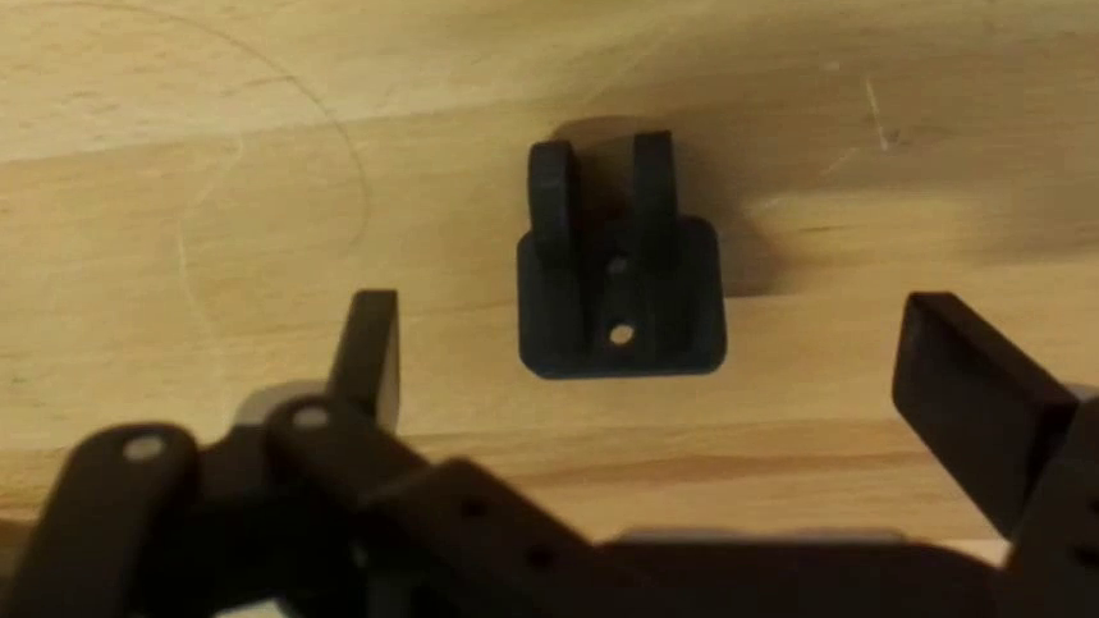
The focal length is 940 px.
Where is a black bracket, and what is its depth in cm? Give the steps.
Position in the image: (621, 300)
Edge pixels: (517, 258), (719, 251)
Size in the image = sqrt((719 - 517)^2 + (258 - 251)^2) = 202 px
Real size ≈ 3.9 cm
Depth = focal length * real size / size in the image = 940 * 3.9 / 202 = 18.1 cm
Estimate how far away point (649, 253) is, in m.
0.174
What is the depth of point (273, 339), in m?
0.232
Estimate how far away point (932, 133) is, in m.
0.174
